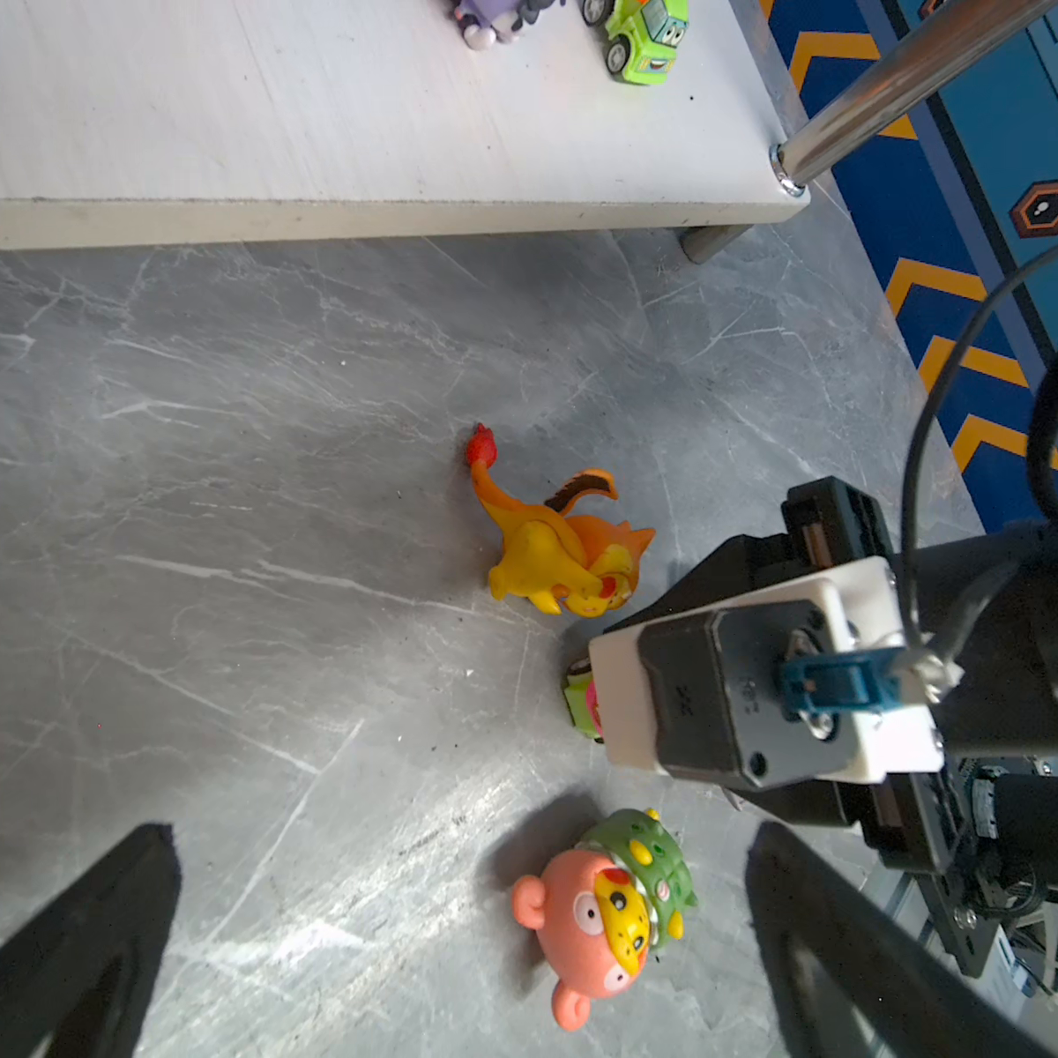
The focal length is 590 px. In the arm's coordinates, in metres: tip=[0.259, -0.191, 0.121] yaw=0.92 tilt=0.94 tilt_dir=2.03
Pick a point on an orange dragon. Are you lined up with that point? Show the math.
Orange dragon: at (556, 548)
Where the gripper would land if lowered straight down: (282, 800)
Offset right in the image ~ 0.084 m
Offset up in the image ~ 0.080 m
Image right, in the arm's axes = (cos(yaw), sin(yaw)) = (cos(0.92), sin(0.92)) = (0.606, 0.796)
Image up, in the arm's axes = (-sin(yaw), cos(yaw)) = (-0.796, 0.606)
Move = offset right * image right + offset up * image up = 0.084 * (0.606, 0.796) + 0.080 * (-0.796, 0.606) = (-0.013, 0.115) m
Target = tip + move = (0.259, -0.191) + (-0.013, 0.115) = (0.246, -0.076) m
Length of the move = sqrt((-0.013)**2 + 0.115**2) = 0.116 m
Lined up (within 0.02 m)? 0.116 >= 0.02, so no
